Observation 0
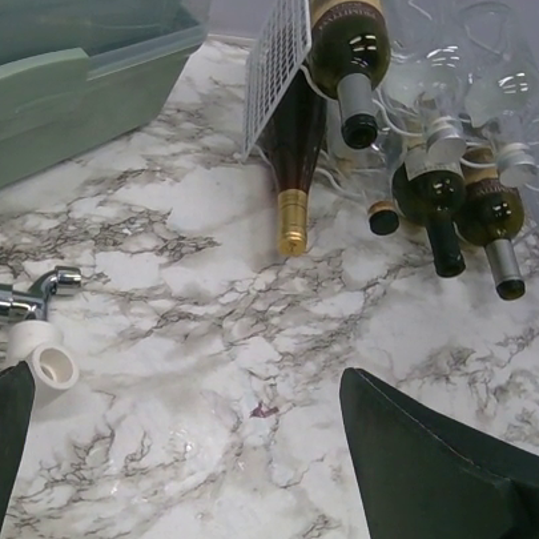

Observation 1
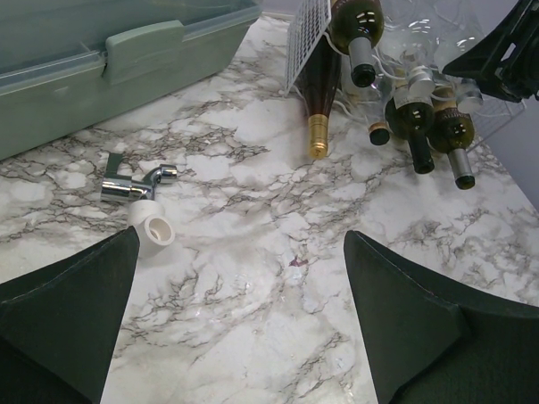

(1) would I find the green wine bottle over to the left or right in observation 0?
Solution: right
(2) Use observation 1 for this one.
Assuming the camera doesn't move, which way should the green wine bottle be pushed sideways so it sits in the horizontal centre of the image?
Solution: left
